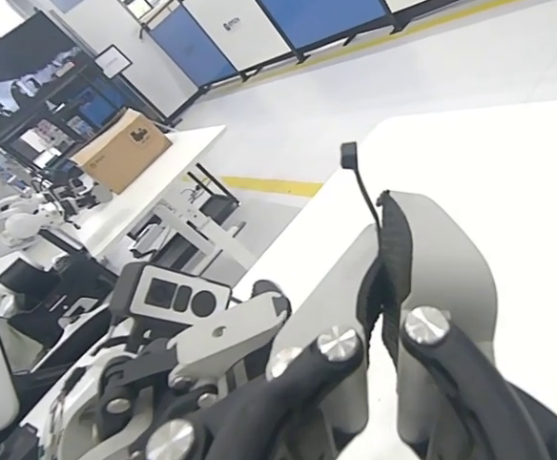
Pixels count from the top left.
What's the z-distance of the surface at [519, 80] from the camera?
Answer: about 1.61 m
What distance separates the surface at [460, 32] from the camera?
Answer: about 2.26 m
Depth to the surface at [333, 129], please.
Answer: about 2.58 m
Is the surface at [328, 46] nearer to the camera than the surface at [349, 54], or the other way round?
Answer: the surface at [349, 54]
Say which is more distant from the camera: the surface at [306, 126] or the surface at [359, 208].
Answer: the surface at [306, 126]
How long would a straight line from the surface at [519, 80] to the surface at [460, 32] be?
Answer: about 0.82 m
